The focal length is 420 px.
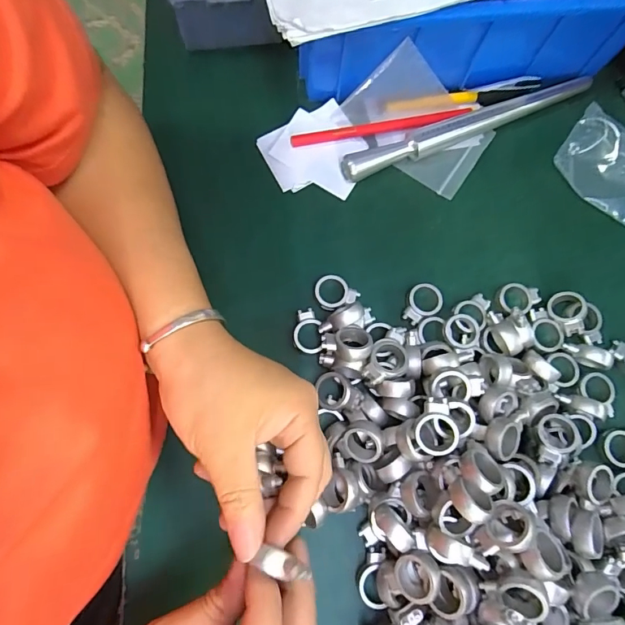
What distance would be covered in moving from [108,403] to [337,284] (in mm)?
178

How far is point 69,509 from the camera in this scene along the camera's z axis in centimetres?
18.8

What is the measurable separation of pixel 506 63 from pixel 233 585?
0.412m

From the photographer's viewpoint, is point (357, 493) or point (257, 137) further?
point (257, 137)

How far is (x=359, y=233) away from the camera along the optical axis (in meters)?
0.338

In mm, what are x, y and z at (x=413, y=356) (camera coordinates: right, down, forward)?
(72, 31, 294)

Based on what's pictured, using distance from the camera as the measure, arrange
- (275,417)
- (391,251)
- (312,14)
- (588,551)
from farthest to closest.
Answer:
1. (391,251)
2. (312,14)
3. (588,551)
4. (275,417)

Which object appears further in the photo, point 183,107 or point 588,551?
point 183,107

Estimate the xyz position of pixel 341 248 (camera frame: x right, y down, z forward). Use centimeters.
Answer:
(2.3, -5.1, 33.3)

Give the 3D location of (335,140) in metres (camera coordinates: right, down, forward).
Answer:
(0.019, -0.143, 0.347)

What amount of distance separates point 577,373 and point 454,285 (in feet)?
0.357

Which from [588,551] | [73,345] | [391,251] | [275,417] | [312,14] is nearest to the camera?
[73,345]

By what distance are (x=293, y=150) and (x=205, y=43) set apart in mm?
129

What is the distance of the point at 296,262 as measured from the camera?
32.8 cm

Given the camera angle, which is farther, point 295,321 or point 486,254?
point 486,254

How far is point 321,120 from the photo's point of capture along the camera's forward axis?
13.90 inches

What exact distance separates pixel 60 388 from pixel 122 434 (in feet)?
0.159

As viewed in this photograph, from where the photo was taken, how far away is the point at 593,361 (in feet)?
1.020

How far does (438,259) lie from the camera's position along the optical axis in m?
0.335

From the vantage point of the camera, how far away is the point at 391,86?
13.43 inches

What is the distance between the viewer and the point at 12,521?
16.6 centimetres

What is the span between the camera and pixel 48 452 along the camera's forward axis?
6.82 inches

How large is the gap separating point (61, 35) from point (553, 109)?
0.371 metres
